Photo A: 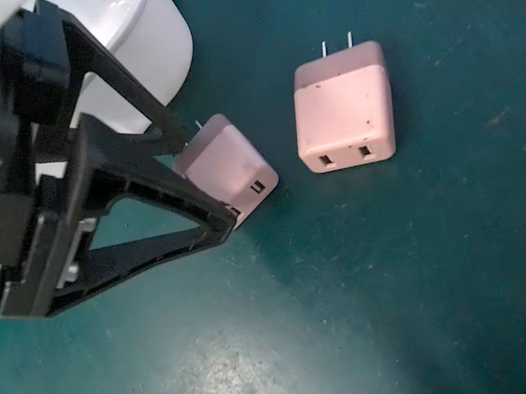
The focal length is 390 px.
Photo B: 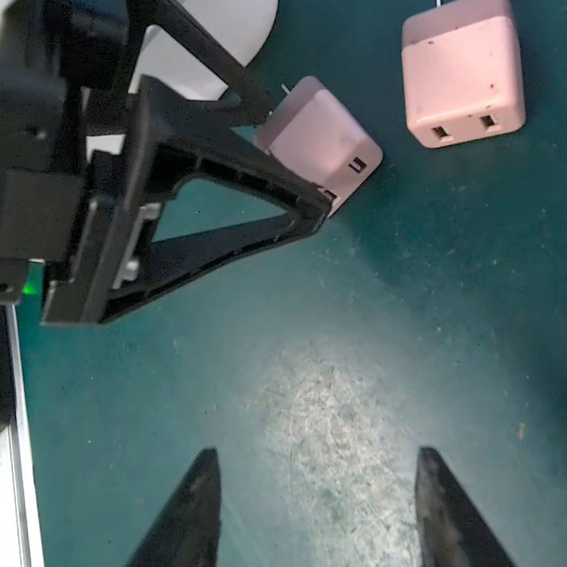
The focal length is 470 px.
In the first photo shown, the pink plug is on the right.
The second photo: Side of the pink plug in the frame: right.
